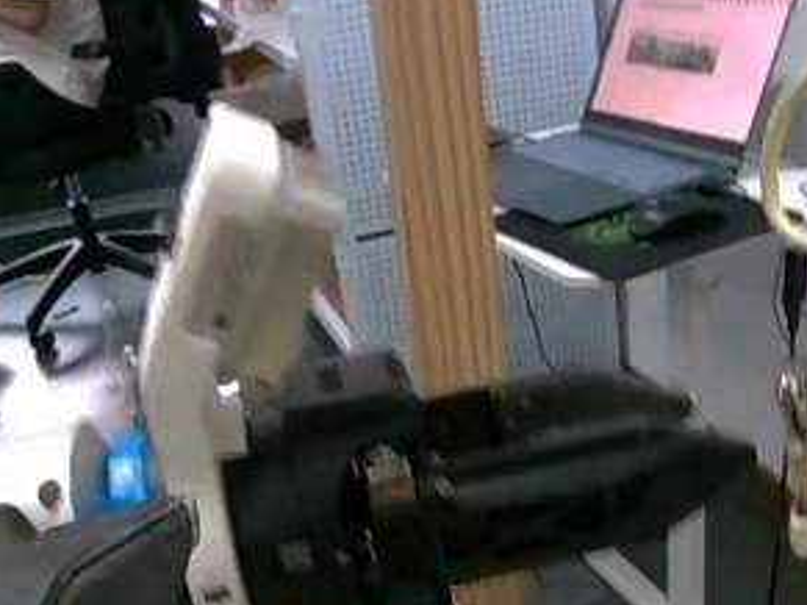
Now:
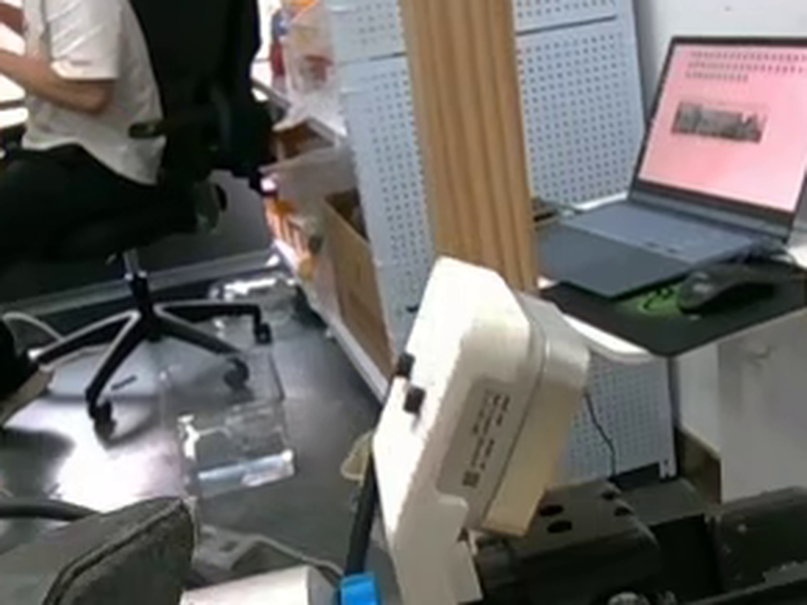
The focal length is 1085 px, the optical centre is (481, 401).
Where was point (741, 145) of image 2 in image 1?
[695, 76]
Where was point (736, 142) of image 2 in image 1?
[689, 73]
